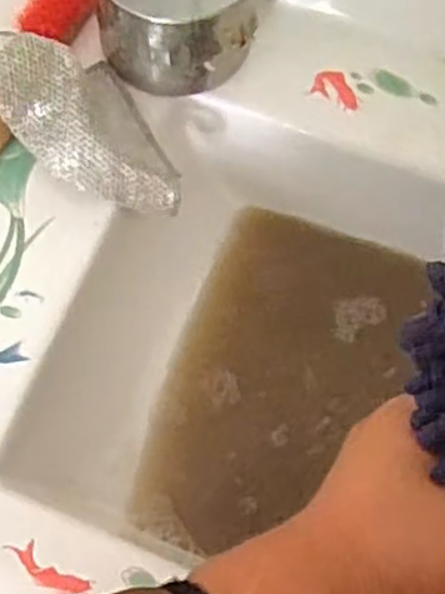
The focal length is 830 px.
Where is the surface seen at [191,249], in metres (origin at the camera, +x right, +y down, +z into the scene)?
(-0.023, -0.035, 0.606)

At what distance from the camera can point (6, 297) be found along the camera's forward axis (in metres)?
0.48

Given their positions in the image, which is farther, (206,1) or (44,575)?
(206,1)

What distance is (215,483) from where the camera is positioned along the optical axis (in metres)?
0.54

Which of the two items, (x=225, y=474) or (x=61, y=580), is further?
(x=225, y=474)

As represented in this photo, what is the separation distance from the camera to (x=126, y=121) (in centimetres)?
52.3

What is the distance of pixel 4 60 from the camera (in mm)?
476

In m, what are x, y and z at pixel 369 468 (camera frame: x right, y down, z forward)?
(0.055, 0.065, 0.318)

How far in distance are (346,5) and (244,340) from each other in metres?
0.24

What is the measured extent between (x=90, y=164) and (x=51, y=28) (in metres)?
0.11

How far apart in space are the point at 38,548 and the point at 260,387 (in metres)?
0.20

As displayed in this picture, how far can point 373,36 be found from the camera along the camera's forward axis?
0.57 metres

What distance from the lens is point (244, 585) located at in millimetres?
284

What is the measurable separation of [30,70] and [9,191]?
0.07 metres

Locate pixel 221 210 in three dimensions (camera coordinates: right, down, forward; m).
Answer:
(-0.001, -0.065, 0.618)

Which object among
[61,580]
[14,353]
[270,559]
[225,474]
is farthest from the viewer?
[225,474]

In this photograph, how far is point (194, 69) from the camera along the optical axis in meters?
0.52

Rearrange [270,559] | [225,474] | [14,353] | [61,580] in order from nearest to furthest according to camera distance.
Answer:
1. [270,559]
2. [61,580]
3. [14,353]
4. [225,474]

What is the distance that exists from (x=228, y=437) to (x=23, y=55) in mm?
274

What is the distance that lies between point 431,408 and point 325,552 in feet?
0.21

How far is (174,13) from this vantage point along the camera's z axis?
0.55 meters

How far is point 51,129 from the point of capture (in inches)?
19.22

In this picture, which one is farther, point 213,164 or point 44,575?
point 213,164
